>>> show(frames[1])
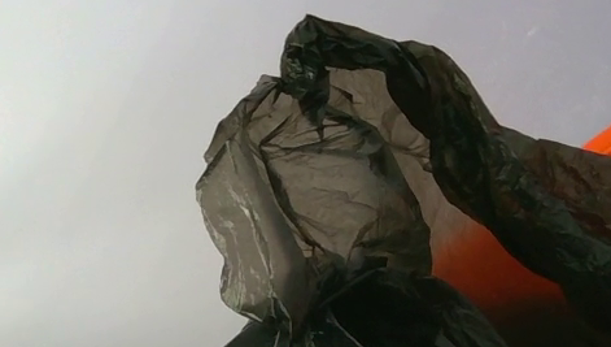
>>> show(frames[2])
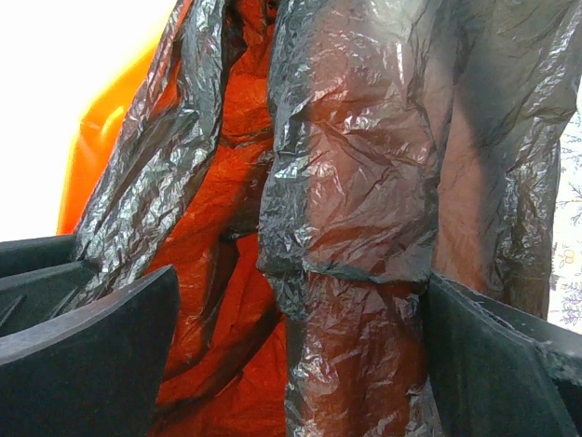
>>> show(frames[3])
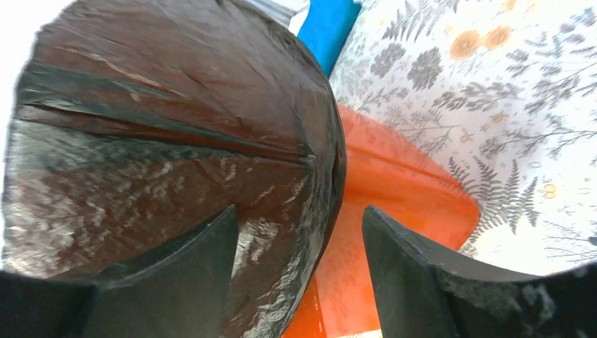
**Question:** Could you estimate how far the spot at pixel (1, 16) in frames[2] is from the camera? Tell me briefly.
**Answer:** Approximately 671 millimeters.

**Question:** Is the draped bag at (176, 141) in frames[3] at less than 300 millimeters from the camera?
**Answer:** Yes.

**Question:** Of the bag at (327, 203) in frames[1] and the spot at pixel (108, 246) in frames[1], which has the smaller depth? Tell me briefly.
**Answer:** Going with the bag at (327, 203) in frames[1].

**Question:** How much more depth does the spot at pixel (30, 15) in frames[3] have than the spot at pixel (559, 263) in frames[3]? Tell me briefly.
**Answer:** That's about 366 millimeters.

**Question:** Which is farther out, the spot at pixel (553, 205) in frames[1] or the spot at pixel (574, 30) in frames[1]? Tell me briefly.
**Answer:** The spot at pixel (574, 30) in frames[1] is farther.

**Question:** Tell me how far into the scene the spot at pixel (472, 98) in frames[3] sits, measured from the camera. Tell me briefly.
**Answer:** That's 368 millimeters.

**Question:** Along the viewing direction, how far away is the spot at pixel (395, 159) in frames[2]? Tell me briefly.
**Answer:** It's about 120 millimeters away.

